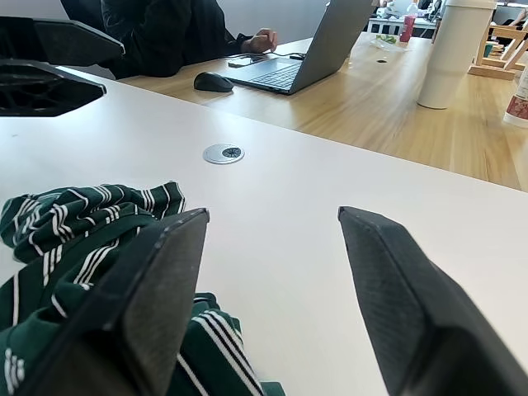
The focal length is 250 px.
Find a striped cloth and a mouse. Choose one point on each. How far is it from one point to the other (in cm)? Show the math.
Striped cloth: at (83, 223), depth: about 21.2 cm
Mouse: at (213, 81), depth: about 61.2 cm
Offset across the image: about 32.6 cm
Depth offset = 61.2 - 21.2 = 40.0 cm
Total distance = sqrt(offset across the image^2 + depth offset^2) = sqrt(32.6^2 + 40.0^2) = 51.6 cm
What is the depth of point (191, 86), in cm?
65.6
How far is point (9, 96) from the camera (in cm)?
16.7
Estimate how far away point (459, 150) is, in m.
0.41
